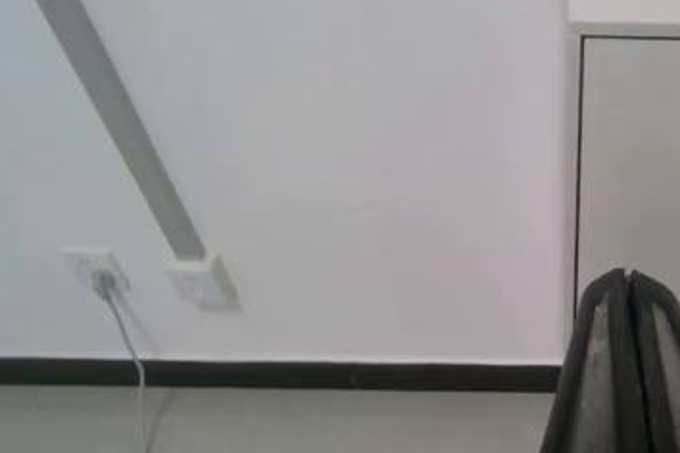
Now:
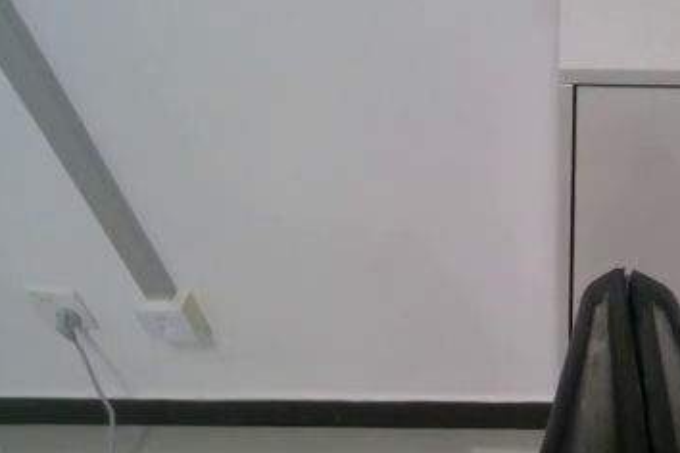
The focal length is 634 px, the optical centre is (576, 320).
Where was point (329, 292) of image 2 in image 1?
[349, 255]
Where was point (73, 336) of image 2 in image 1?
[108, 297]
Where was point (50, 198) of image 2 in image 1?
[94, 163]
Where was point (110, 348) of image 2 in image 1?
[141, 310]
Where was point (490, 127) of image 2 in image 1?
[502, 96]
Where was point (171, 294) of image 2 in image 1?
[201, 256]
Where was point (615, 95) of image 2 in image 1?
[619, 46]
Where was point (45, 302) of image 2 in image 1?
[83, 263]
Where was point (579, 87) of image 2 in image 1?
[586, 38]
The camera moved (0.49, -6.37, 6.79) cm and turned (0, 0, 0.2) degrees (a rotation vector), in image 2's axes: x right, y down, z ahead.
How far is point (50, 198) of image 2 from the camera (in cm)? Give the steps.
Match in image 1: (94, 163)
Lens distortion: small
With the camera's turn undone = (94, 163) rotated by (0, 0, -0.2) degrees = (93, 165)
Parallax in x = 93 - 50 = 43 px
Pixels from centre = 93 - 576 = -483 px
Depth = (focal length * move right - pixels from centre * move ahead) / parallax = (634 * 0.49 - (-483) * 6.79) / 43 = (310.66 - (-3279.57)) / 43 = 3590.23 / 43 = 83.5 cm
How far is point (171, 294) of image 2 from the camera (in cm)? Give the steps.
Match in image 1: (201, 256)
Lens distortion: small
With the camera's turn undone = (201, 256) rotated by (0, 0, -0.2) degrees = (201, 257)
Parallax in y = 257 - 294 = -37 px
Pixels from centre = 257 - 320 = -63 px
Depth = (focal length * move down - pixels from centre * move ahead) / parallax = (634 * (-6.37) - (-63) * 6.79) / (-37) = (-4038.58 - (-427.77)) / (-37) = -3610.81 / (-37) = 97.6 cm
